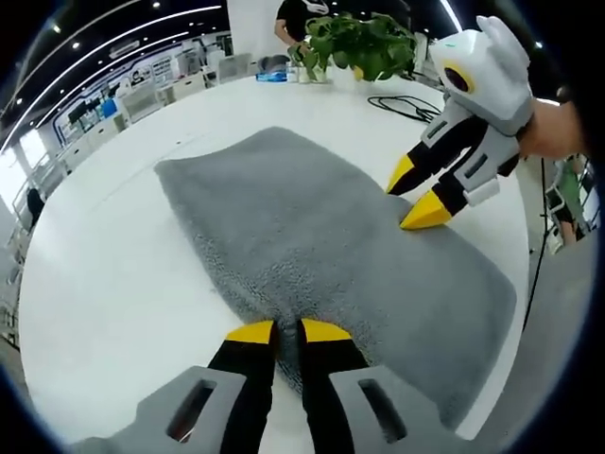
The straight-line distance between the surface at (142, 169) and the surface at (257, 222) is 29.6 cm.
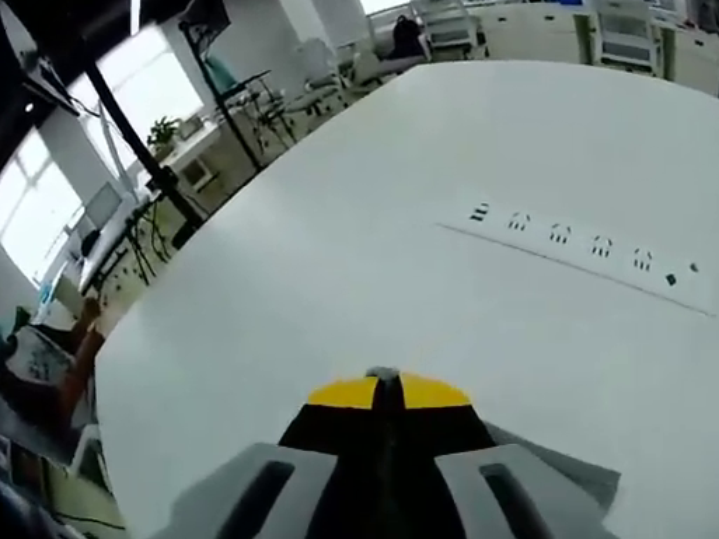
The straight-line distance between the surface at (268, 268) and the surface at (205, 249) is 19.9 cm.
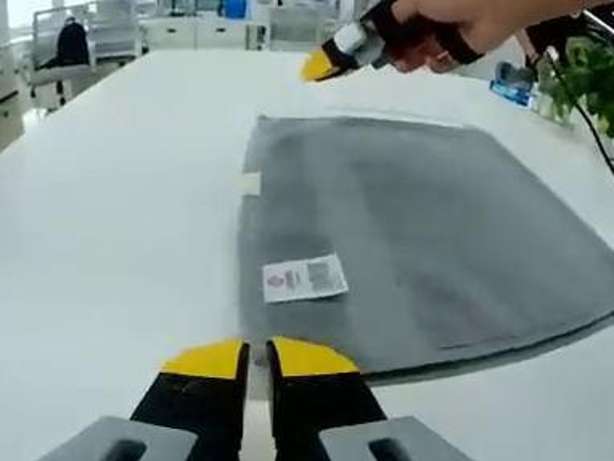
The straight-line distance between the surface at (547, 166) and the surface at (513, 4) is 37.2 cm.
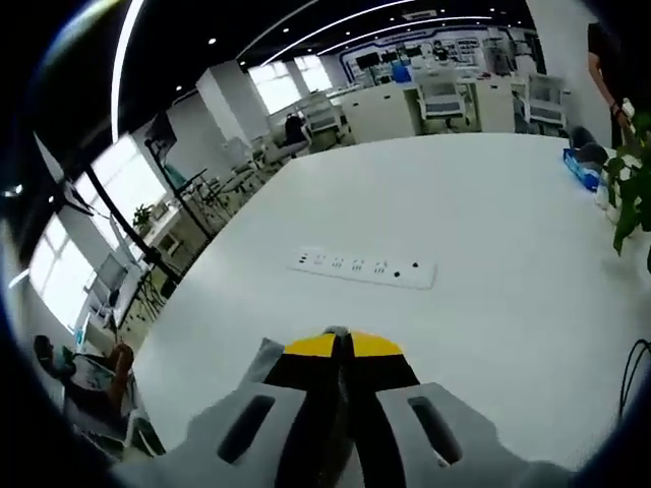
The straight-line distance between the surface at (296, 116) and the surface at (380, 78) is 376.2 cm.
